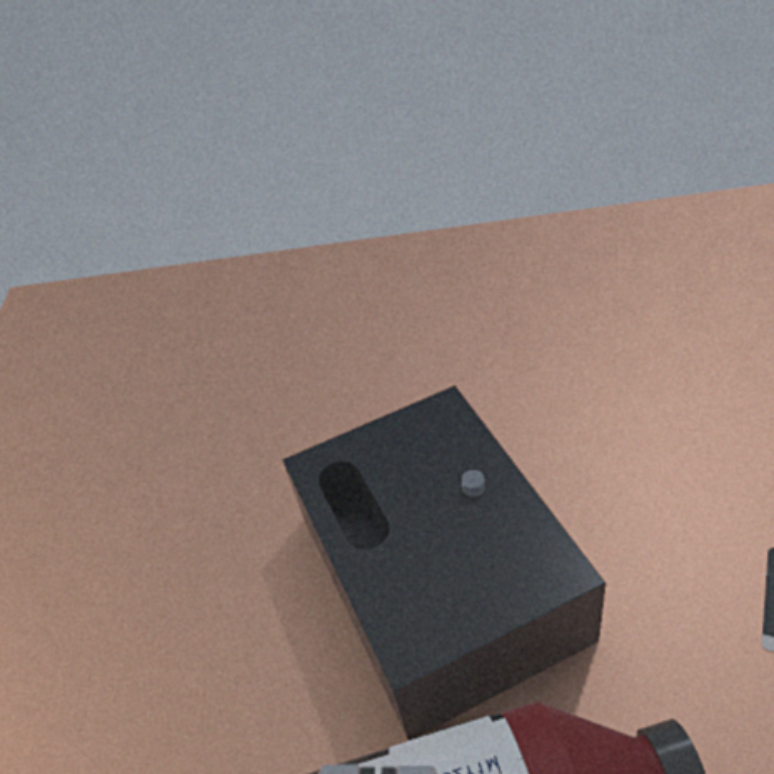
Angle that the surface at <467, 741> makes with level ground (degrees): 37
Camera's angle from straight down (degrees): 45
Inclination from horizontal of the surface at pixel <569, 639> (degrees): 90
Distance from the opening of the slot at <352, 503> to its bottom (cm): 2.5
